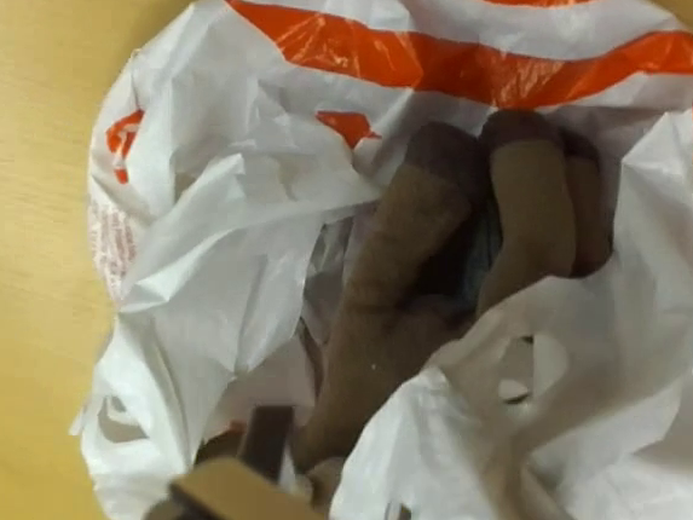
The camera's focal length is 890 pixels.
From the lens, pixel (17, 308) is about 51.0 centimetres away.
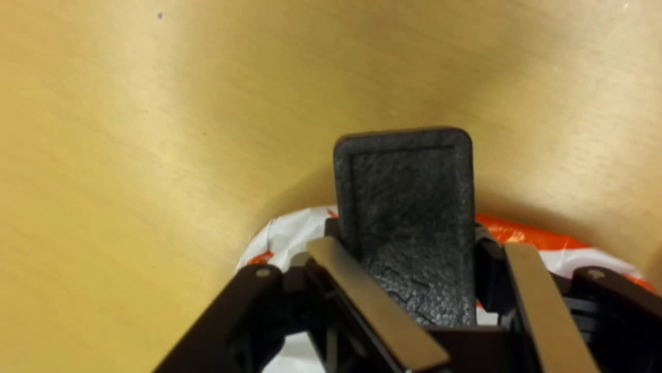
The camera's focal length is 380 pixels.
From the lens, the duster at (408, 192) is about 13.5 centimetres away.
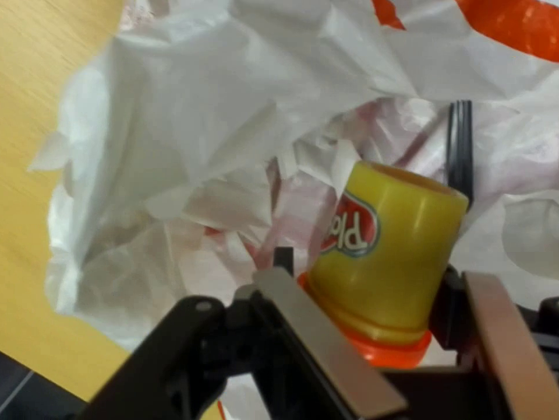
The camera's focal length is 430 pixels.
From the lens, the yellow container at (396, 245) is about 13.0 centimetres away.
